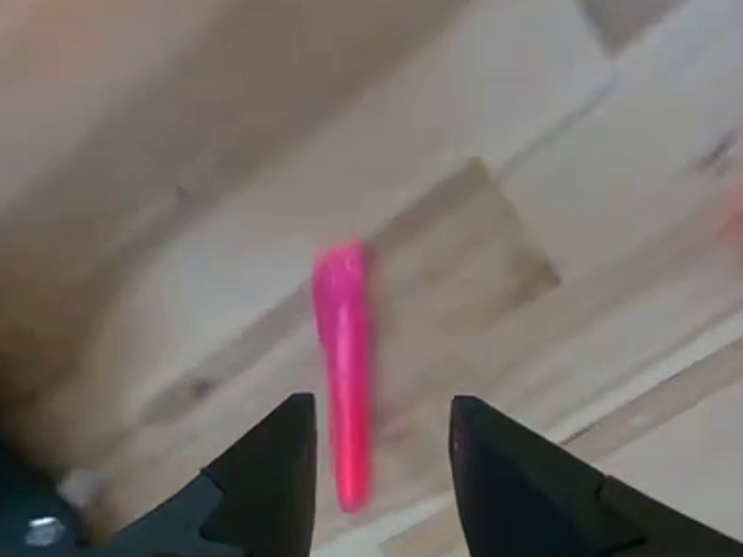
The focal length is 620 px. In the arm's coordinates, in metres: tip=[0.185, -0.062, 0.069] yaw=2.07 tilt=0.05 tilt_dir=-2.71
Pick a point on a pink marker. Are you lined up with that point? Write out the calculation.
Pink marker: at (342, 364)
Where the gripper would land: (371, 311)
Error right in the image ≈ -0.009 m
Error up in the image ≈ -0.014 m
Image right, in the arm's axes = (cos(yaw), sin(yaw)) = (cos(2.07), sin(2.07)) = (-0.479, 0.878)
Image up, in the arm's axes = (-sin(yaw), cos(yaw)) = (-0.878, -0.479)
Move = error right * image right + error up * image up = -0.009 * (-0.479, 0.878) + (-0.014) * (-0.878, -0.479) = (0.017, -0.001) m
Goal = tip + move = (0.185, -0.062) + (0.017, -0.001) = (0.202, -0.063) m
Distance to move = sqrt(0.017^2 + (-0.001)^2) = 0.017 m
Lined up (within 0.02 m)? 0.017 < 0.02, so yes
